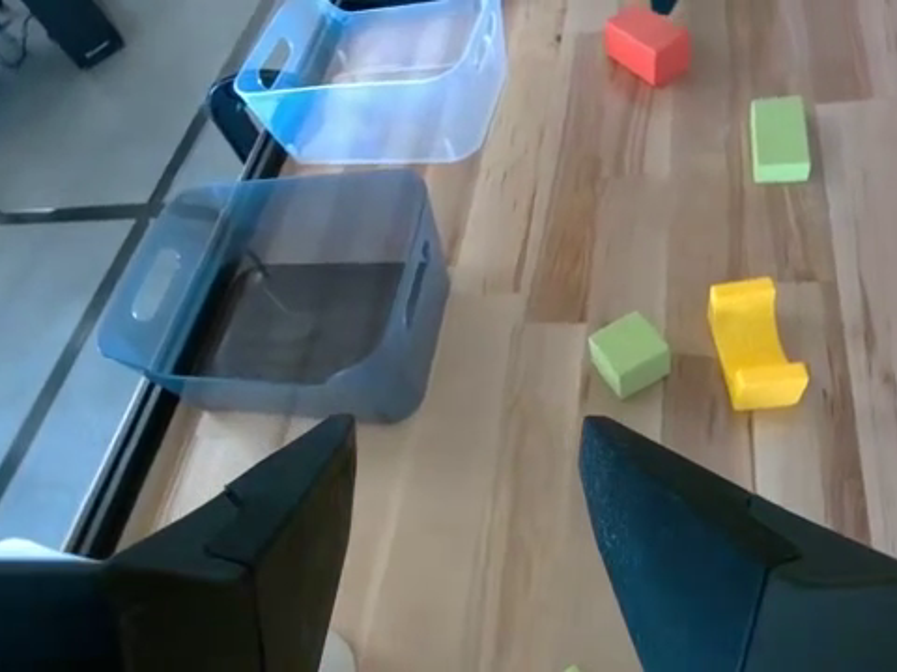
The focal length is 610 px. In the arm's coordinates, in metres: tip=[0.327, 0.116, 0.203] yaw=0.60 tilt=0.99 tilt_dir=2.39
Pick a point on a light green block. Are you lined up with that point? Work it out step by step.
Light green block: pixel (778, 112)
Where the gripper would land if it went straight down: (597, 635)
Gap right in the picture: about 0.164 m
Gap up in the picture: about 0.295 m
Picture right, in the arm's axes = (cos(yaw), sin(yaw)) = (cos(0.60), sin(0.60)) = (0.825, 0.565)
Picture up, in the arm's axes = (-sin(yaw), cos(yaw)) = (-0.565, 0.825)
Move = gap right * picture right + gap up * picture up = 0.164 * (0.825, 0.565) + 0.295 * (-0.565, 0.825) = (-0.031, 0.336) m
Target = tip + move = (0.327, 0.116) + (-0.031, 0.336) = (0.296, 0.452) m
Distance to move = sqrt((-0.031)^2 + 0.336^2) = 0.337 m
Lined up (within 0.02 m)? 0.337 >= 0.02, so no
